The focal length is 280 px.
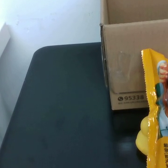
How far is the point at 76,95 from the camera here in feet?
1.619

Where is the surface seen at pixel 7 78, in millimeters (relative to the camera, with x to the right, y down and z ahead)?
(-183, -14, 696)

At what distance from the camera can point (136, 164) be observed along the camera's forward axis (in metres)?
0.363

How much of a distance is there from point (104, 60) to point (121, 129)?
4.26 inches

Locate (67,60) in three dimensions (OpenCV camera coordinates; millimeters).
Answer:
(-33, -47, 583)

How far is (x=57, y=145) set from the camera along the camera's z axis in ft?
1.338

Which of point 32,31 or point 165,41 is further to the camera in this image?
point 32,31

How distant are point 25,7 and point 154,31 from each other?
1.054 feet

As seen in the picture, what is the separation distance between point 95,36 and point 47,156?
30.8cm

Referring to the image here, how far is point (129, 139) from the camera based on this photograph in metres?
0.398

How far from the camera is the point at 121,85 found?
1.346ft

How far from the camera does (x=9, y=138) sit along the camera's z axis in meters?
0.433

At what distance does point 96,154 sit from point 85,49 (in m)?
0.283

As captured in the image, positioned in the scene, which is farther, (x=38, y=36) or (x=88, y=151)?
(x=38, y=36)

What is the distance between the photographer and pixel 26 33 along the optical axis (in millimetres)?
618

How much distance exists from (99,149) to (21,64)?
352mm

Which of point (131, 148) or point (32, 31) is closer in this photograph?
point (131, 148)

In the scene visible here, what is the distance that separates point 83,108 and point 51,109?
0.054m

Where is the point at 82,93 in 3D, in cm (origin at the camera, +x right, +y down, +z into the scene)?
(-0.3, 1.6, 49.5)

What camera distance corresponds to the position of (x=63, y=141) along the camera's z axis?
0.414 meters

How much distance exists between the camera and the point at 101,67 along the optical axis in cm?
54.8
